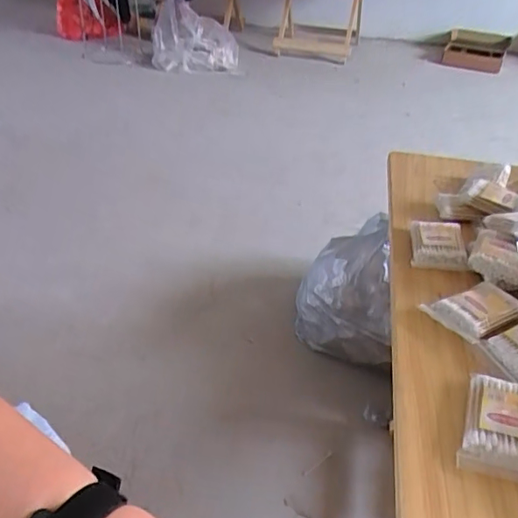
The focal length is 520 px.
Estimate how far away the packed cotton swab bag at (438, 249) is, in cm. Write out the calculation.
Edges: (411, 245), (466, 245)
True span: about 6.2 cm
Apparent span = 466 - 411 = 55 px
Distance from the camera = focal length * true span / apparent span = 520 * 6.2 / 55 = 58.6 cm
